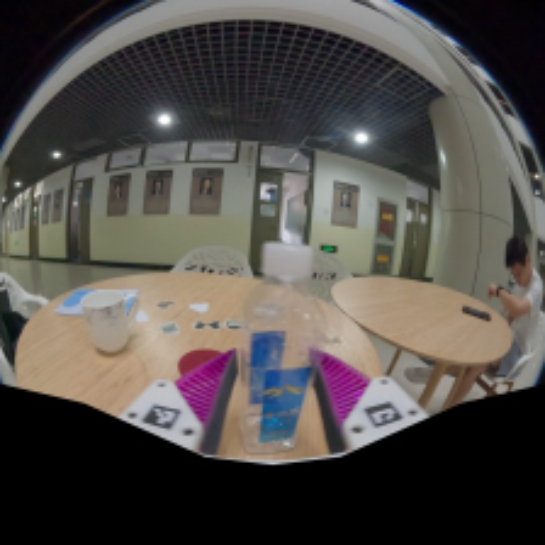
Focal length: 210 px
Q: which one is more distant pixel column 190, row 281 or pixel column 417, row 205
Format: JSON
A: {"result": "pixel column 417, row 205"}
Q: I'd like the distance from the camera to pixel column 161, row 181. (in meters) Format: JSON
A: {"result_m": 3.4}
Q: Quick check: how far is pixel column 161, row 181 from pixel column 190, row 281, in meters? Format: JSON
A: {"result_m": 3.6}
